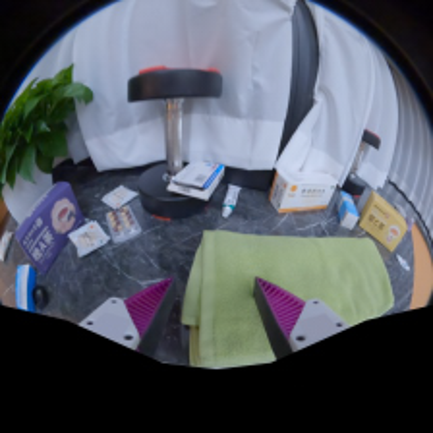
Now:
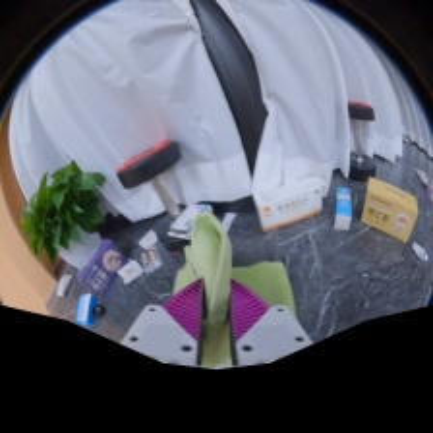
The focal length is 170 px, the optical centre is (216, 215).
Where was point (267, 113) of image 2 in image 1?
[314, 101]
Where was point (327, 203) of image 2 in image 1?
[332, 202]
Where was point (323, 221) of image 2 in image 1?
[330, 217]
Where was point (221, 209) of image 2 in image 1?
[226, 179]
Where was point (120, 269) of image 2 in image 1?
[73, 232]
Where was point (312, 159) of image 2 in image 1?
[332, 157]
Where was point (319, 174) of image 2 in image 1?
[332, 174]
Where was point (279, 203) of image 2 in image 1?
[304, 186]
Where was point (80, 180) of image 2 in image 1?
[64, 91]
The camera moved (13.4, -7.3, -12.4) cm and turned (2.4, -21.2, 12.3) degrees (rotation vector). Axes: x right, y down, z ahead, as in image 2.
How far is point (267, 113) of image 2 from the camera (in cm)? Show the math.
In image 1: (314, 101)
Lens distortion: too large to triangulate
Depth ~ 31.1 cm
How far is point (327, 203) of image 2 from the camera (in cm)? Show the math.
In image 1: (332, 202)
Lens distortion: too large to triangulate
Depth ~ 39.3 cm
